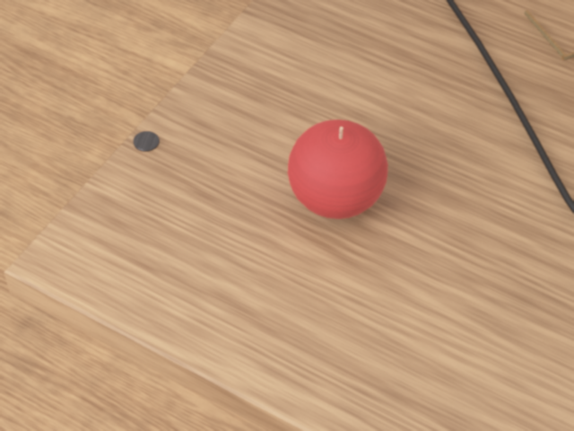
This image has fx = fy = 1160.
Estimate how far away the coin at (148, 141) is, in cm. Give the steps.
Physical span ≈ 2.0 cm
Edges: (133, 141), (159, 141)
Apparent span = 159 − 133 = 26 px
Distance from the camera = focal length × physical span ÷ apparent span = 1160 × 2.0 ÷ 26 = 89.2 cm
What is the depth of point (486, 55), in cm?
98.0
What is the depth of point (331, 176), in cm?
82.2
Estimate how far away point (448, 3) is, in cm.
102.3
